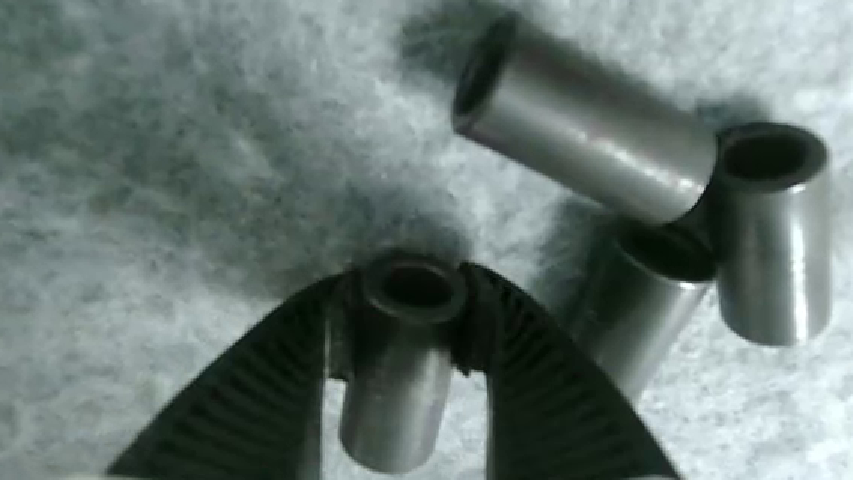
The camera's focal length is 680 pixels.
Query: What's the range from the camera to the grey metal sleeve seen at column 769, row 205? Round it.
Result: 10 centimetres.
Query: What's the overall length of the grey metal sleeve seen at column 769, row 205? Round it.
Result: 4 centimetres.
